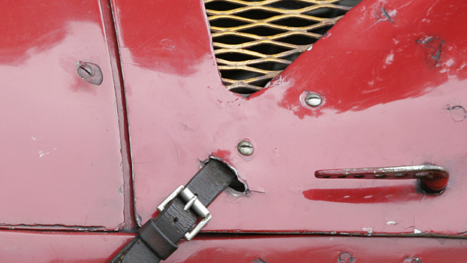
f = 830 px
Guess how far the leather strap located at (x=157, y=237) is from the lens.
Close to 26.0 inches.
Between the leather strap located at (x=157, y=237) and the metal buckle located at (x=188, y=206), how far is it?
1.4 inches
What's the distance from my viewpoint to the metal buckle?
Around 26.3 inches.
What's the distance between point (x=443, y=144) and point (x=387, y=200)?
My estimate is 2.6 inches.
